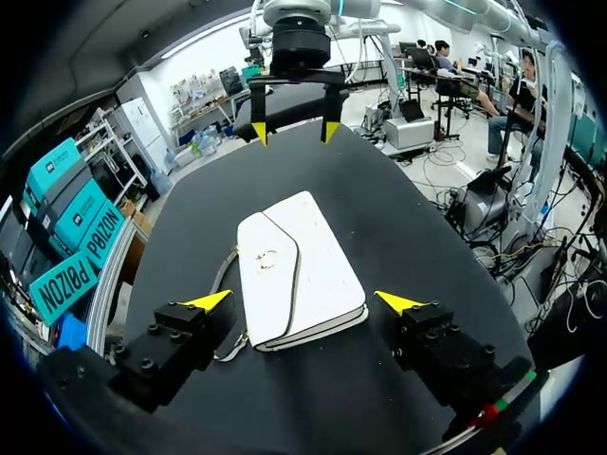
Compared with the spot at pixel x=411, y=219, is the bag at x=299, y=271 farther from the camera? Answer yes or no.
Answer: no
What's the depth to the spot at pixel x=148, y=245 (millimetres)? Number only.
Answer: 464
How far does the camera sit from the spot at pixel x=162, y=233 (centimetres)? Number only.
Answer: 48.1
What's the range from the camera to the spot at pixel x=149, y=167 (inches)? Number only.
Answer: 115.6
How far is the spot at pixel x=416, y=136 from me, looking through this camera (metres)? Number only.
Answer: 1.517
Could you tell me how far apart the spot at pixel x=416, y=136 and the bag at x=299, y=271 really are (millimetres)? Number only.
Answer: 1898
